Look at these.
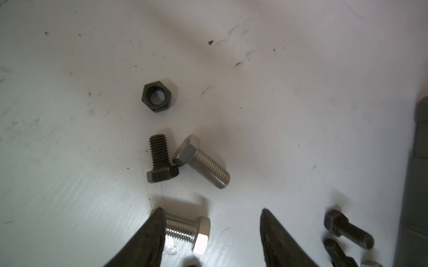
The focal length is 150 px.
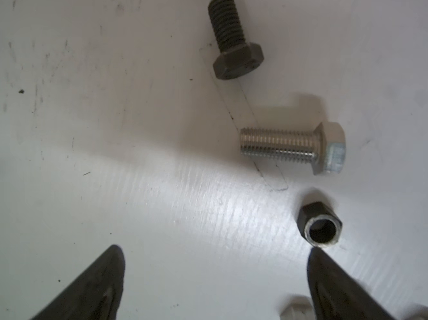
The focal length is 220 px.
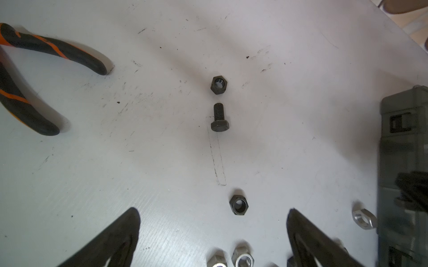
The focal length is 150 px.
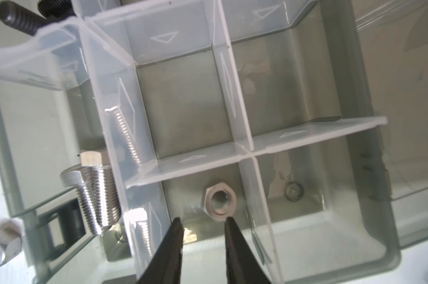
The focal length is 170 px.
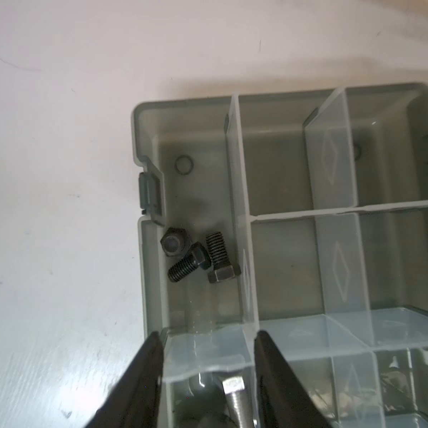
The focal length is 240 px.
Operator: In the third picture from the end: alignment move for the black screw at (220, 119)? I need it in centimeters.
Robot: 1.0 cm to the right, then 1.5 cm up.
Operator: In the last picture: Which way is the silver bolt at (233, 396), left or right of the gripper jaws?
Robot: Right.
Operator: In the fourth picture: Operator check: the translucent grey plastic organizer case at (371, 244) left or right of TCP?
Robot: Right.
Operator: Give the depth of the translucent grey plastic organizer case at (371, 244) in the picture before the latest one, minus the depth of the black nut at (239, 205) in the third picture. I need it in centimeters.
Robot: -9.7 cm.
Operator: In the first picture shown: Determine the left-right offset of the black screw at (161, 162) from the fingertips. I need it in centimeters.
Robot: 4.0 cm to the left.
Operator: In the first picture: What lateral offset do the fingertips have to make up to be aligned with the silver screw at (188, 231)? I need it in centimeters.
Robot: 1.9 cm to the left.
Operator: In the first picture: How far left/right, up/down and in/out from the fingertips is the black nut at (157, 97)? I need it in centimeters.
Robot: 4.6 cm to the left, then 5.7 cm up, then 6.5 cm forward.
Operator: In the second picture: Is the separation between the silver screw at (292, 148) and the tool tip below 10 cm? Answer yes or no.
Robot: Yes.
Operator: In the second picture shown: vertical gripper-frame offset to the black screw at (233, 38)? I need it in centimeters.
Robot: 8.1 cm up.
